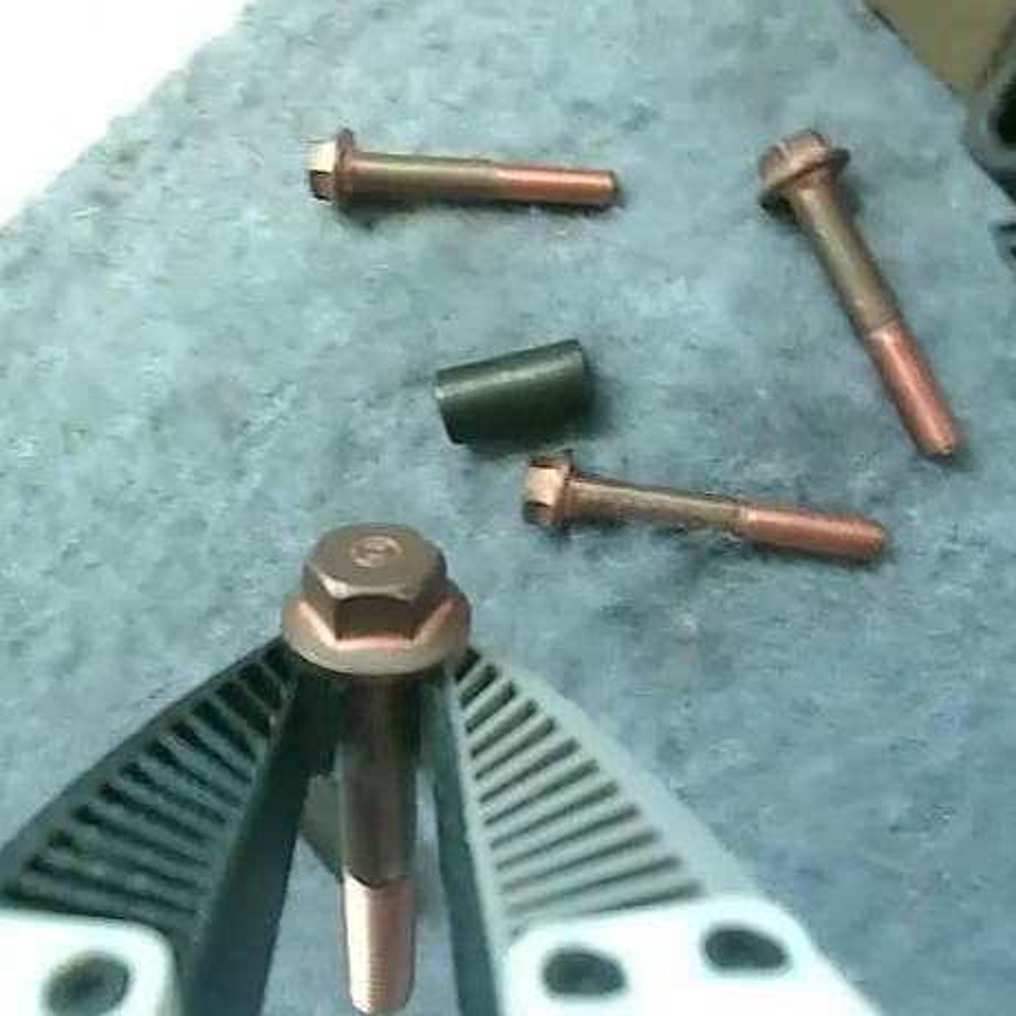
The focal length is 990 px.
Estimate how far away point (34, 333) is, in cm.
27.6
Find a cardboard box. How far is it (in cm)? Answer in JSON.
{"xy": [964, 12], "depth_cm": 20.0}
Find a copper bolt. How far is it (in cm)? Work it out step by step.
Pixel: (801, 166)
Edge pixels: (789, 137), (899, 413)
Apparent size = √((899 - 789)² + (413 - 137)²) = 297 px
Real size ≈ 6.4 cm
Distance = focal length × real size / apparent size = 990 × 6.4 / 297 = 21.3 cm
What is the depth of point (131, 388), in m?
0.265
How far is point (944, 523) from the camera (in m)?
0.209
